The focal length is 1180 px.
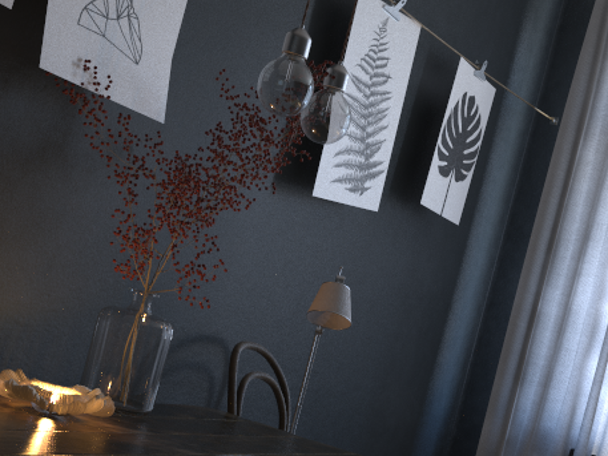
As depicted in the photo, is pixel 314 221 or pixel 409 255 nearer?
pixel 314 221

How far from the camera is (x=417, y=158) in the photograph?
4476mm

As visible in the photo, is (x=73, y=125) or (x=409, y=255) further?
(x=409, y=255)

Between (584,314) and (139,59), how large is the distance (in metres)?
2.81

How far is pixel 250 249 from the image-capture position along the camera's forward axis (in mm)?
3601

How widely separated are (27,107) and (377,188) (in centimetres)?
160

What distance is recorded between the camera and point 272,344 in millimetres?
3824

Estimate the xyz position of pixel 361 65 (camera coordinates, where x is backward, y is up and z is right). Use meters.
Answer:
(-3.77, 0.51, 0.18)

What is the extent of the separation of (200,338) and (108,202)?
63 cm

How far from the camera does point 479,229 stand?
203 inches

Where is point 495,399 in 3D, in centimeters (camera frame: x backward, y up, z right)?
(-511, -75, 84)

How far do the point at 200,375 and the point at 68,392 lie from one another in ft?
3.26

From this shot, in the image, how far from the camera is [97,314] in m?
3.04

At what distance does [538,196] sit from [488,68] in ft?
2.52

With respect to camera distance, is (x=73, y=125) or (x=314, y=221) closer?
(x=73, y=125)

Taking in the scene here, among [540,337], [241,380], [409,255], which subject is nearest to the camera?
[241,380]

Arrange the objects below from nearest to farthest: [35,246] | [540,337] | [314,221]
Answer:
1. [35,246]
2. [314,221]
3. [540,337]

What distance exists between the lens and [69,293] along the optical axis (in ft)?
9.63

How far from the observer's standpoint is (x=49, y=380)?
9.63 ft

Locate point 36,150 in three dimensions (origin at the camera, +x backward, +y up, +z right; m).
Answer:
(-2.75, 0.17, -0.61)

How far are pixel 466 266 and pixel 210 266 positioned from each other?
194 centimetres

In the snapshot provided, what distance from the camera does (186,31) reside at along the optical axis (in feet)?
10.3

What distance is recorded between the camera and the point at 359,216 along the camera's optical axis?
417 cm
